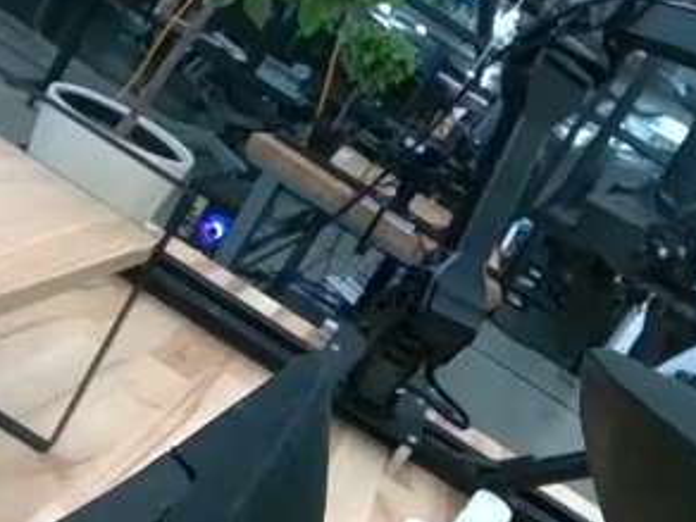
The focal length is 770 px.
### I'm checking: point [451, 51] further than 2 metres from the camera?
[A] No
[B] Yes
B

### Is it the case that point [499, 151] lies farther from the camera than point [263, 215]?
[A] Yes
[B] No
B

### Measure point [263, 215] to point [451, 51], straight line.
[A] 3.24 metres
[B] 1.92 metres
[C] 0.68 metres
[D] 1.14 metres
B

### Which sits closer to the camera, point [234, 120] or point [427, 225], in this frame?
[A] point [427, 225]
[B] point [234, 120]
A

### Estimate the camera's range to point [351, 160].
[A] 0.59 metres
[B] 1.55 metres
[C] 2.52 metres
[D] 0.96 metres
C

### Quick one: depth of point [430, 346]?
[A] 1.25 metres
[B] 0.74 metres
B

